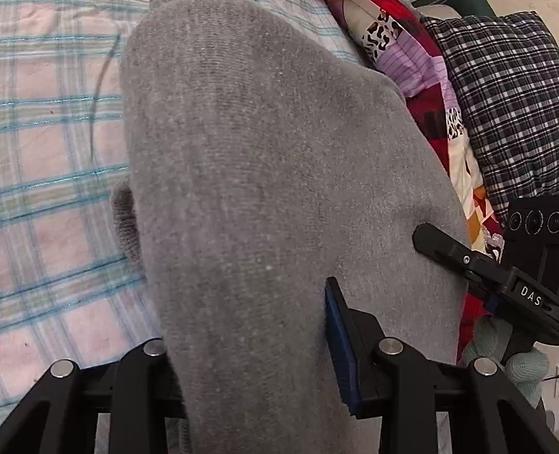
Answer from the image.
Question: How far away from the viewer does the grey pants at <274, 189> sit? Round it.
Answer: 3 inches

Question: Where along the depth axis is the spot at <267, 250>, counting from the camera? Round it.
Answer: 3 inches

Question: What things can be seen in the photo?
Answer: Grey cloth item, plaid sheet, patterned fabrics, black gripper parts

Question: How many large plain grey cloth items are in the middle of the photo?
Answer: One

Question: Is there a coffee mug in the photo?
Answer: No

